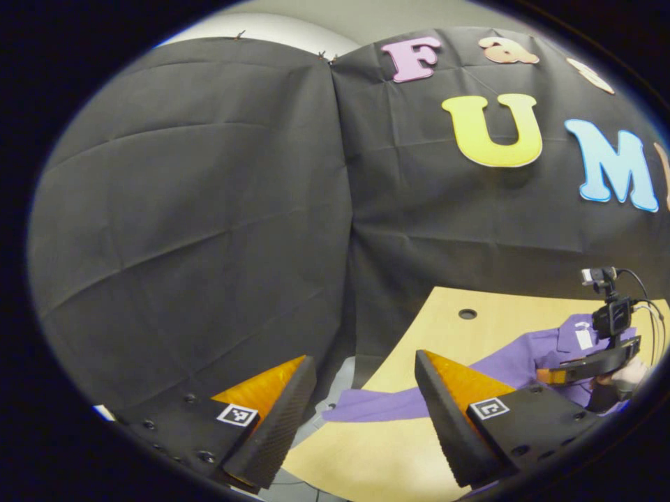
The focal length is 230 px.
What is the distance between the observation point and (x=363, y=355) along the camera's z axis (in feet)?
3.88

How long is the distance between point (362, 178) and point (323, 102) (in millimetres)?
527

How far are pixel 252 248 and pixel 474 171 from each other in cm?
80.8

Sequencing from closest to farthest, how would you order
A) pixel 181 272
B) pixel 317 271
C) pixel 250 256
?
pixel 181 272 < pixel 250 256 < pixel 317 271

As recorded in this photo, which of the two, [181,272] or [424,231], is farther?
[424,231]

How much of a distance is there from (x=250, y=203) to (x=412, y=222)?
1.991ft

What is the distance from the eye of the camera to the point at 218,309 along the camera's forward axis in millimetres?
589

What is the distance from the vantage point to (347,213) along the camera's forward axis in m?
1.09

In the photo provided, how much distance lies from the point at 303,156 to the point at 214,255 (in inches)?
22.18

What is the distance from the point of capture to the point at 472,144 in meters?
0.59

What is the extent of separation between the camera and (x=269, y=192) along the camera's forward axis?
72.9 cm

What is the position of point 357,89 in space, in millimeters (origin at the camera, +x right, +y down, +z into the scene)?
(83, -933, 845)

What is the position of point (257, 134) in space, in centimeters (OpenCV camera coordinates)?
(-28.2, -46.3, 65.2)

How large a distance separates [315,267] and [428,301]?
48.0cm

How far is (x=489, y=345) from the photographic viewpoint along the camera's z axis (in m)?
0.42

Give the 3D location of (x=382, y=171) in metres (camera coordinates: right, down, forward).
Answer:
(0.194, -0.387, 0.886)

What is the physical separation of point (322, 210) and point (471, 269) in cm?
66.4

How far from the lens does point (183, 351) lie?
1.563ft

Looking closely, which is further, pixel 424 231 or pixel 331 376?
pixel 331 376

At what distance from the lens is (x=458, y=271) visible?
29.28 inches

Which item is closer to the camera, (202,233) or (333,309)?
(202,233)

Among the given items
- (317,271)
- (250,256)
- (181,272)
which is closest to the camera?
(181,272)

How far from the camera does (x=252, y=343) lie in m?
0.67
